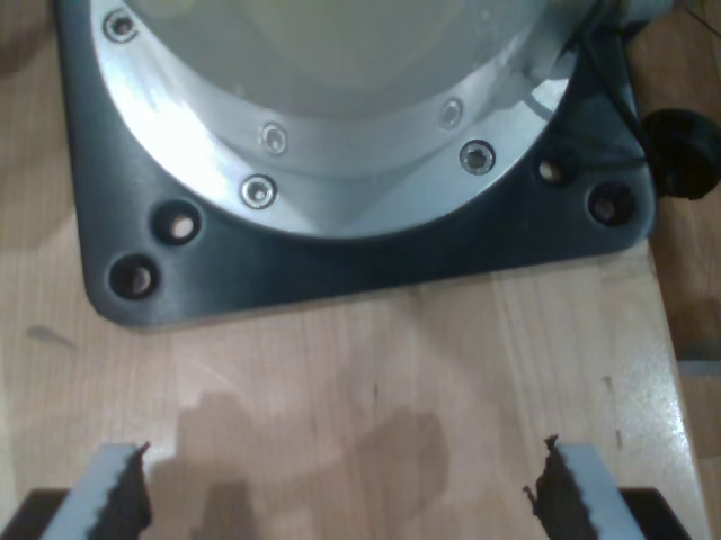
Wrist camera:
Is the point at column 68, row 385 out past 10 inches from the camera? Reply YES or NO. NO
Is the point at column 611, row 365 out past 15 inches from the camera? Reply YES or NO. NO
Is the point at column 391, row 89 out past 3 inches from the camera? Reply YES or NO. YES
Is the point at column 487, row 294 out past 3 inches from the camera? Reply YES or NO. YES
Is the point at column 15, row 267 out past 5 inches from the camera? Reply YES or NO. YES
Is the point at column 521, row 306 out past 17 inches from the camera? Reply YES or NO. NO
